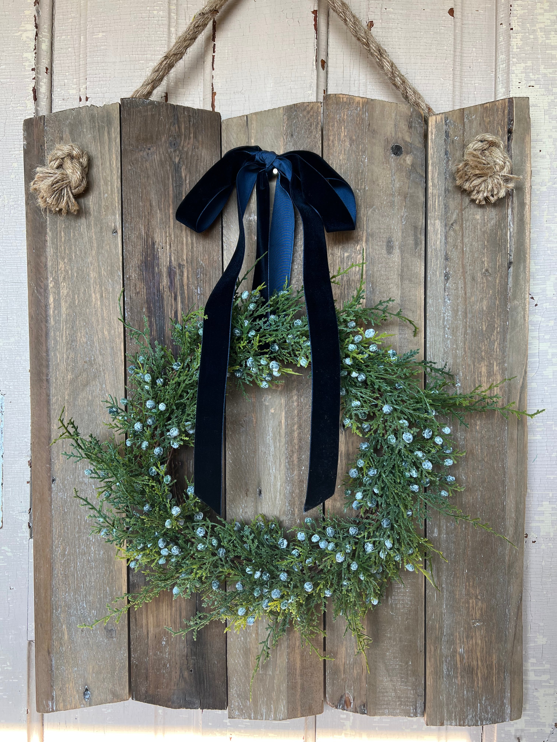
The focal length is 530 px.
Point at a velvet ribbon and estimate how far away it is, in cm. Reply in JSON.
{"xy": [274, 274], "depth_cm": 54.1}
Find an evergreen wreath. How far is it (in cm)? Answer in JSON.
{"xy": [261, 542], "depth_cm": 52.6}
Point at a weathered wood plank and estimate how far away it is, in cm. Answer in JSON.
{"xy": [479, 357], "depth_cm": 54.0}
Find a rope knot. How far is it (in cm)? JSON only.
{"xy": [485, 170], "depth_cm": 51.9}
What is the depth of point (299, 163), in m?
0.525
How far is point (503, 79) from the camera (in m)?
0.617
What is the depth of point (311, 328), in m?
0.488
